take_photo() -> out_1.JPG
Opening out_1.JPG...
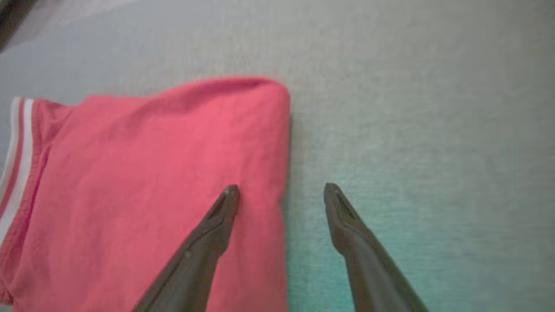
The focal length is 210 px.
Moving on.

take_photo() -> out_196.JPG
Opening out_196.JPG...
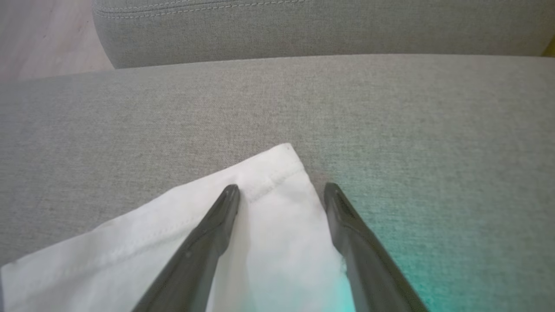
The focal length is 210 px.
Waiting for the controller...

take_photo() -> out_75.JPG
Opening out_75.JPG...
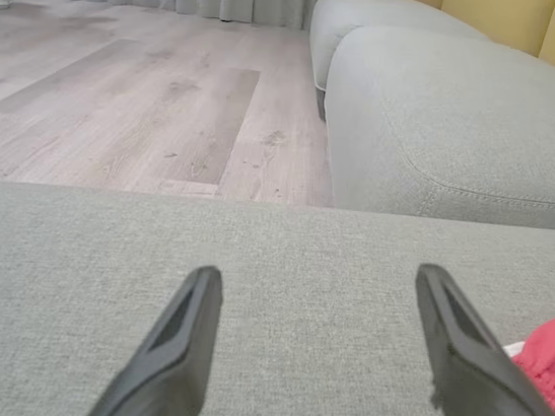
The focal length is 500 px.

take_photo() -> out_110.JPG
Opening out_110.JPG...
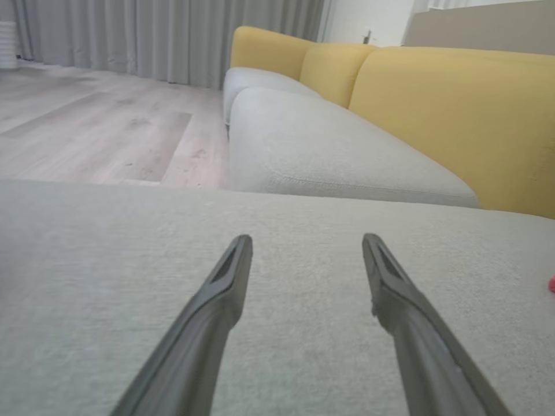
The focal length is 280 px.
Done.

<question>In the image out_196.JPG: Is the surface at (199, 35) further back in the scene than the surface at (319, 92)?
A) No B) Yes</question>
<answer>B) Yes</answer>
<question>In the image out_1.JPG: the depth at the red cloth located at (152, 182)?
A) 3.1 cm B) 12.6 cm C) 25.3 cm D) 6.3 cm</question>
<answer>B) 12.6 cm</answer>
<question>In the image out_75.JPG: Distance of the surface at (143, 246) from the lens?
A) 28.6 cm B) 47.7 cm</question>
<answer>A) 28.6 cm</answer>
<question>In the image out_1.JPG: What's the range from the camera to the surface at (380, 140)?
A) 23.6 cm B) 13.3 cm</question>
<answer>B) 13.3 cm</answer>
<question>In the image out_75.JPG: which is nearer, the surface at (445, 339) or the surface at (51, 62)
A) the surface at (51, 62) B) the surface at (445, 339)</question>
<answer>B) the surface at (445, 339)</answer>
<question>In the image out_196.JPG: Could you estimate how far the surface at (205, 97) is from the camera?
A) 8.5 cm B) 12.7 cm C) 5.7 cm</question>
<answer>B) 12.7 cm</answer>
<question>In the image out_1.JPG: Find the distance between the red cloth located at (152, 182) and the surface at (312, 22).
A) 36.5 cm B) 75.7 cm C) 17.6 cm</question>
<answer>C) 17.6 cm</answer>
